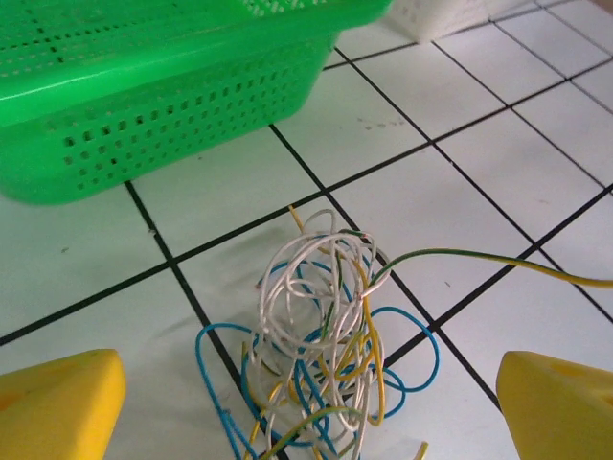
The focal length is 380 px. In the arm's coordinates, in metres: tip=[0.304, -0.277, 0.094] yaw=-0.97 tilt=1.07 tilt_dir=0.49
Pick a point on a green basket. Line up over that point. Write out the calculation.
Green basket: pixel (118, 88)
Going straight down, the gripper lands at: (271, 420)
Error right in the picture ~ -0.066 m
Error up in the picture ~ 0.085 m
Picture right, in the arm's axes = (cos(yaw), sin(yaw)) = (cos(-0.97), sin(-0.97)) = (0.565, -0.825)
Picture up, in the arm's axes = (-sin(yaw), cos(yaw)) = (0.825, 0.565)
Move = error right * picture right + error up * picture up = -0.066 * (0.565, -0.825) + 0.085 * (0.825, 0.565) = (0.033, 0.102) m
New position = tip + move = (0.304, -0.277) + (0.033, 0.102) = (0.337, -0.175) m
Distance to move = sqrt(0.033**2 + 0.102**2) = 0.107 m
Lined up to begin with (within 0.02 m)? 0.107 >= 0.02, so no
